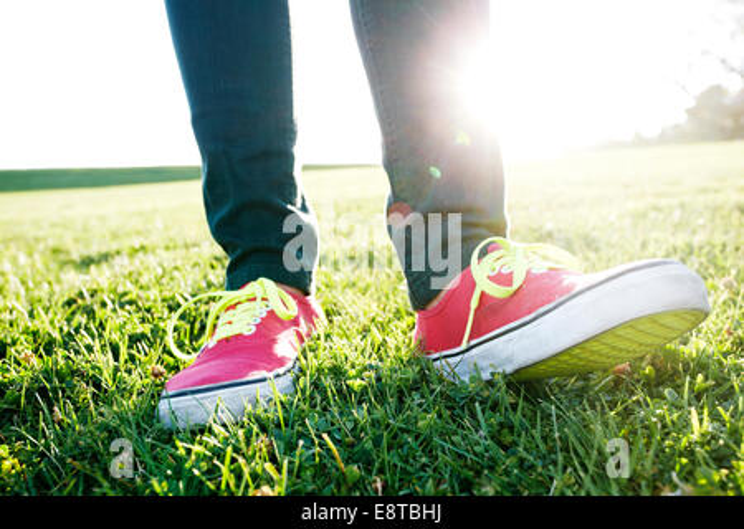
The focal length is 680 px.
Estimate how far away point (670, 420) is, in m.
0.494
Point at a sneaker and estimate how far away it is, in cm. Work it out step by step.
Pixel: (554, 314)
Edge pixels: (419, 324), (706, 301)
Size in pixels = sqrt((706 - 419)^2 + (324 - 301)^2) = 288 px
Real size: about 22.9 cm
Distance = focal length * real size / size in pixels = 680 * 22.9 / 288 = 54.1 cm
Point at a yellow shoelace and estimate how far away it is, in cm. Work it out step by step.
Pixel: (238, 314)
Edge pixels: (169, 338), (286, 293)
Size in pixels = sqrt((286 - 169)^2 + (338 - 293)^2) = 125 px
Real size: about 11.5 cm
Distance = focal length * real size / size in pixels = 680 * 11.5 / 125 = 62.6 cm
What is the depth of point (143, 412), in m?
0.552
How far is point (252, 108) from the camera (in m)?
0.608
